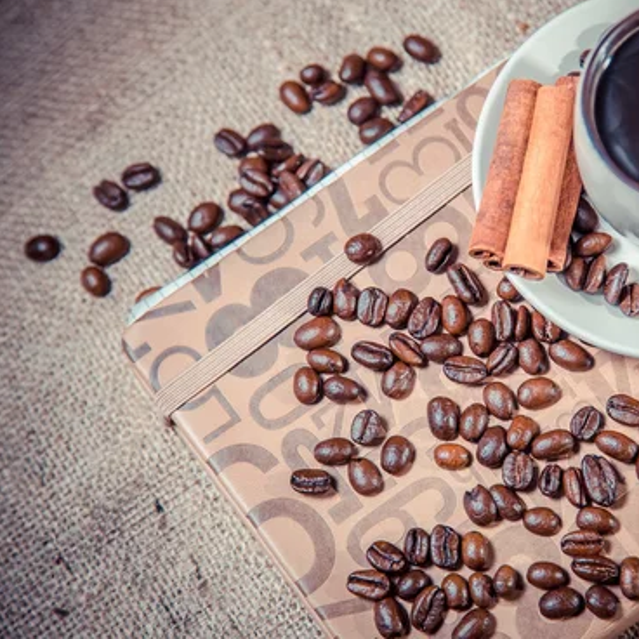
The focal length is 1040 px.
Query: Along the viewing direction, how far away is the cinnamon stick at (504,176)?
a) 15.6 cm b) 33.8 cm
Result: b)
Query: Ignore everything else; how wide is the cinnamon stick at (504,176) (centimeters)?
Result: 1.0 cm.
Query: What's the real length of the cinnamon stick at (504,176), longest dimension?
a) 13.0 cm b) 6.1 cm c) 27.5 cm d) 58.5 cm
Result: b)
